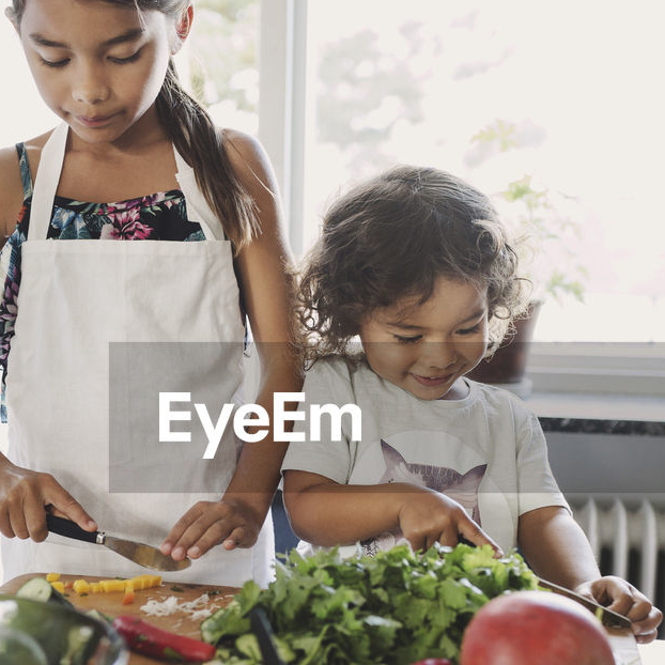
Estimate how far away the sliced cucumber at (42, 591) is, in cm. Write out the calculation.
Edges: (16, 594), (68, 600)
Actual span ≈ 4.8 cm
Apparent span = √((68 - 16)² + (600 - 594)²) = 52 px
Focal length ≈ 1110 px
Depth = focal length · actual span / apparent span = 1110 · 4.8 / 52 = 102.5 cm
